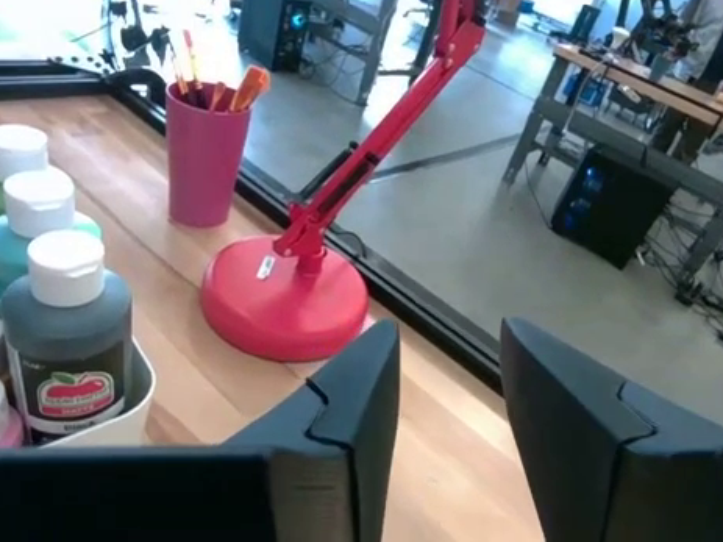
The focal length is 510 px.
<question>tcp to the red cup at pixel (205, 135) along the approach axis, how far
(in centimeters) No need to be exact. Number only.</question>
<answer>38</answer>
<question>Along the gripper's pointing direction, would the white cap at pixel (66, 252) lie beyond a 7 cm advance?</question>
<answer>yes</answer>
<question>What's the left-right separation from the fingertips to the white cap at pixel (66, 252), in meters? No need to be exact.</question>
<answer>0.15 left</answer>
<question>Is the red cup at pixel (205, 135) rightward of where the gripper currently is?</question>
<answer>no</answer>
